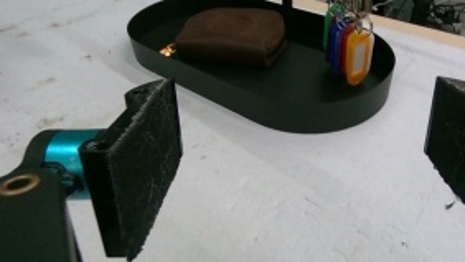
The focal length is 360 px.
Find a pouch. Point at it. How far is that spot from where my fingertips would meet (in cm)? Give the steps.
Where the fingertips would meet: at (303, 140), depth ≈ 11.2 cm
Pouch: at (228, 35), depth ≈ 36.1 cm
Forward = object depth - fingertip depth = 36.1 - 11.2 = 24.9 cm
Right of the fingertips ≈ -5.6 cm
Down from the fingertips ≈ -9.1 cm
Total distance = sqrt(forward^2 + right^2 + down^2) = sqrt(24.9^2 + (-5.6)^2 + (-9.1)^2) = 27.1 cm
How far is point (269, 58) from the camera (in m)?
0.36
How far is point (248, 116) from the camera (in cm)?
29.8
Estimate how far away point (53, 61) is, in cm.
38.9
